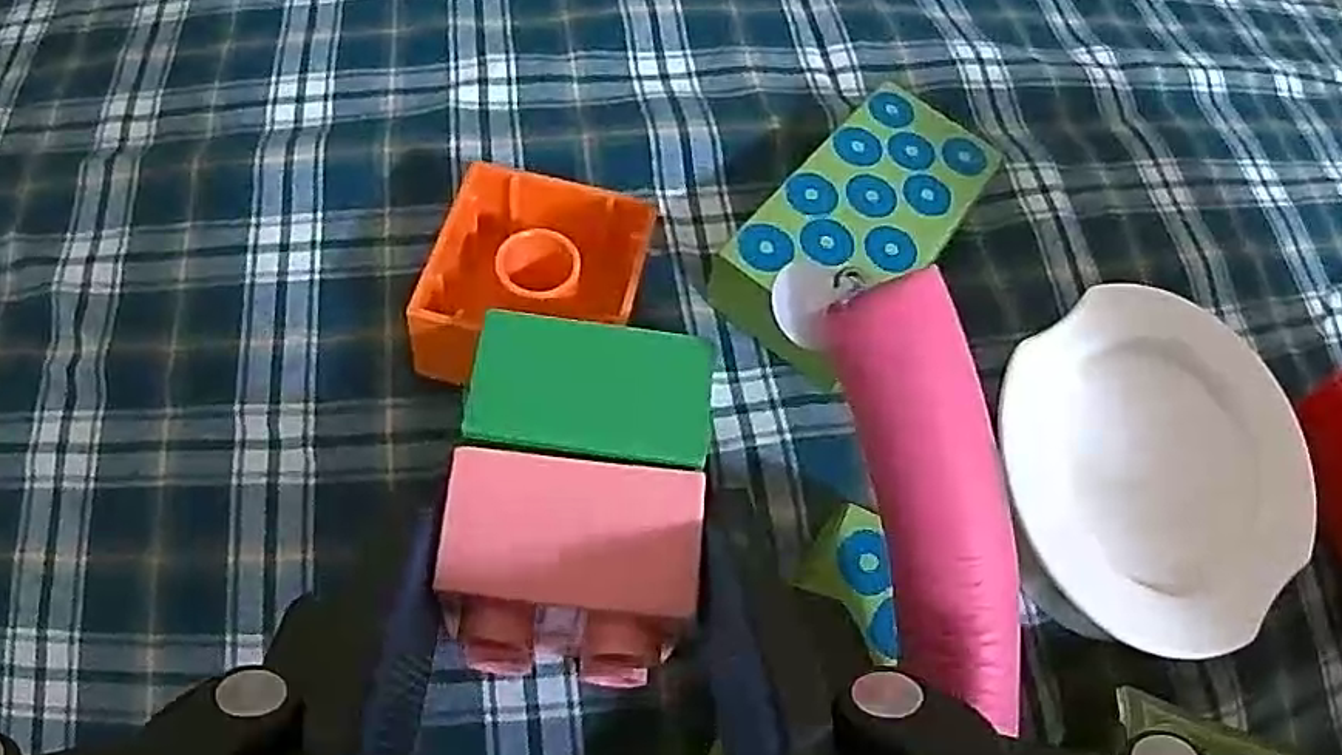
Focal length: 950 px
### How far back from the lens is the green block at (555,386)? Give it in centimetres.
12.2 centimetres

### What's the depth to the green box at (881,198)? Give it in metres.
0.163 metres

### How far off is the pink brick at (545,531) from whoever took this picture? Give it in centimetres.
10.9 centimetres

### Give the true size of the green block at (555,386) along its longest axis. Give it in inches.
1.2 inches

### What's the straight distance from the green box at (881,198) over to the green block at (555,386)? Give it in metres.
0.076 metres

